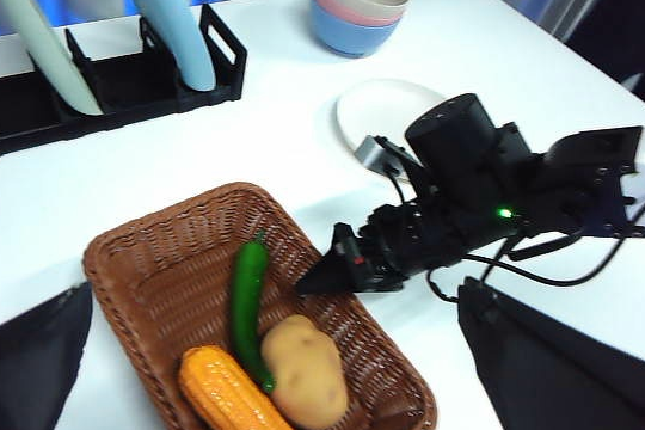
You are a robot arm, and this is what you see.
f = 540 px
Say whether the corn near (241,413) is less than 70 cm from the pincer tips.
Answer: yes
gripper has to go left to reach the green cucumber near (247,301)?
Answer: yes
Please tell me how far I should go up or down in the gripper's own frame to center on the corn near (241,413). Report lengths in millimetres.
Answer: down 236 mm
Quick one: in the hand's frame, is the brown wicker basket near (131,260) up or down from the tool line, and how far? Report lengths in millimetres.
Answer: down 177 mm
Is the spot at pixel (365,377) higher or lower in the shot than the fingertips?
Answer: lower
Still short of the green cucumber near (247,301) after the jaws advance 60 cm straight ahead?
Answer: no
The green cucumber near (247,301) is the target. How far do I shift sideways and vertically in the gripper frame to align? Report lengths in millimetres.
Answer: left 28 mm; down 207 mm
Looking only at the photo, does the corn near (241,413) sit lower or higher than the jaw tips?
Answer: lower
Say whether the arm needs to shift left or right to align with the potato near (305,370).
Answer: right
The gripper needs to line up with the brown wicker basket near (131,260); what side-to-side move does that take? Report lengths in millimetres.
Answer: left 140 mm
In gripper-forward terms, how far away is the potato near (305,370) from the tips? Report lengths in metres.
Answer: 0.245 m
